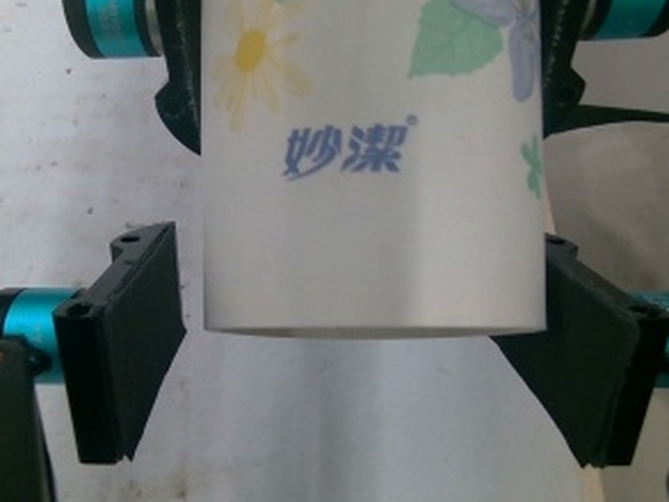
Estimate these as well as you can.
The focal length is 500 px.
Prompt: Estimate the distance between the camera and the surface at (108, 487). [centimeters]
Response: It's about 16.4 cm away.

Prompt: Estimate the distance between the camera and the cup at (368, 183). [centimeters]
Response: It's about 5.5 cm away.

Prompt: Estimate the distance between the camera and the surface at (615, 220). [centimeters]
Response: It's about 38.5 cm away.

Prompt: Estimate the distance between the camera and the surface at (252, 158). [centimeters]
Response: It's about 7.0 cm away.

Prompt: Estimate the distance between the camera and the surface at (505, 128). [centimeters]
Response: It's about 7.1 cm away.

Prompt: Estimate the distance between the camera and the surface at (222, 382). [centimeters]
Response: It's about 17.9 cm away.

Prompt: which is deeper the surface at (122, 165) or the surface at (355, 14)
Response: That's the surface at (122, 165).

